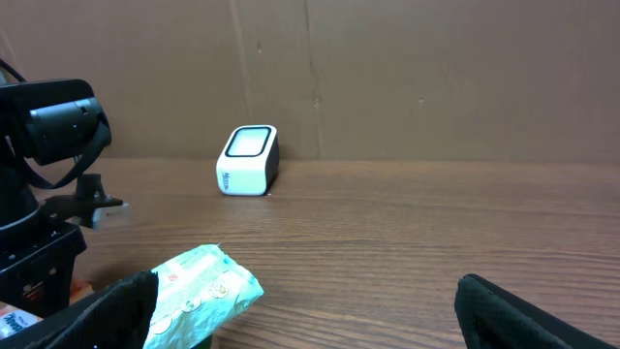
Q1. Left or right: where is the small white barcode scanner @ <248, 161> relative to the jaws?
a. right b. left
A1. b.

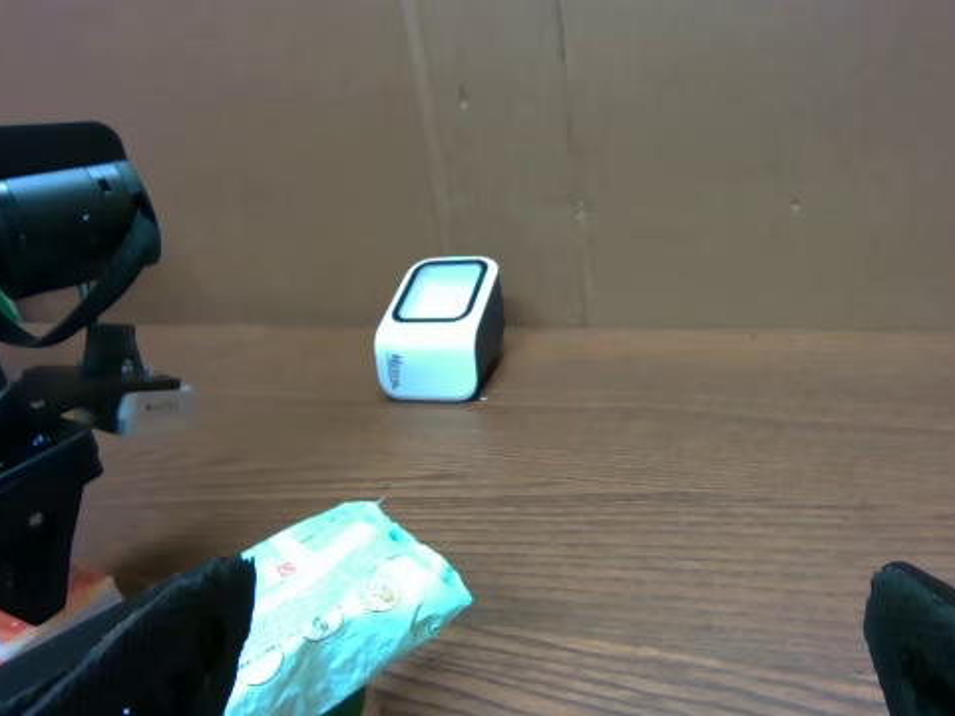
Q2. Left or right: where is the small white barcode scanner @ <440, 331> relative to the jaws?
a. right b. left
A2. b.

